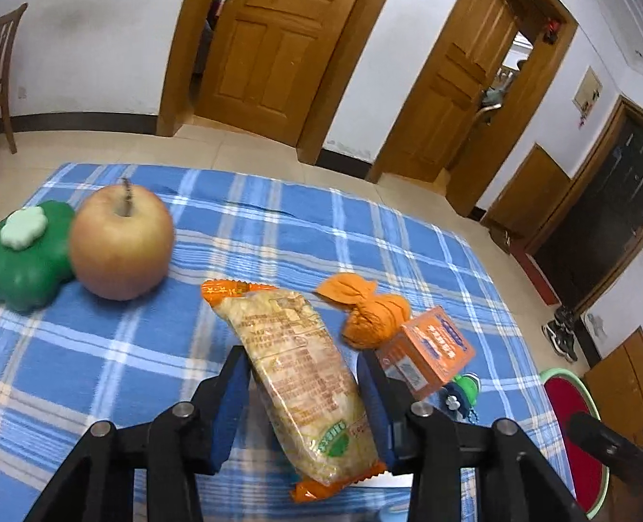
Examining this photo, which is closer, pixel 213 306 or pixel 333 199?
pixel 213 306

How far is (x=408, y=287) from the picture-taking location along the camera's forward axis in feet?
0.87

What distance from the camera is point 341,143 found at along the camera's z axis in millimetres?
1673

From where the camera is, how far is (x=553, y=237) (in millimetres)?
2237

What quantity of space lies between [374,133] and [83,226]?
1.77m

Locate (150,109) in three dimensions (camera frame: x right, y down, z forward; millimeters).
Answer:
(-951, -886, 1299)

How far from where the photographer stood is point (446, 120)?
77.73 inches

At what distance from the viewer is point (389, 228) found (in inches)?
12.55

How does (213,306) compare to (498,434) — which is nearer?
(498,434)

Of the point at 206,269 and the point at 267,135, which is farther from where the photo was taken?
the point at 267,135

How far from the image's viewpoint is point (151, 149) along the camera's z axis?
1293 mm

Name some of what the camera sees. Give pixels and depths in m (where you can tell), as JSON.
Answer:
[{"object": "apple", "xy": [121, 243], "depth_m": 0.123}, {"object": "blue plaid tablecloth", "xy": [72, 368], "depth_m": 0.107}, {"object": "green clover-shaped toy", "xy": [26, 256]}]

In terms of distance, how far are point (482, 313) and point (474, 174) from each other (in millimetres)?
2230

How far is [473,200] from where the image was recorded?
2.12m

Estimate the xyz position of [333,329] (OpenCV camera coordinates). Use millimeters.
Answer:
(8, 47, 198)

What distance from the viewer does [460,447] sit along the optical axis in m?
0.06

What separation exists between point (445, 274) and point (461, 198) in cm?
220.2

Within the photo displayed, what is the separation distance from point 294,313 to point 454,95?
2343 millimetres
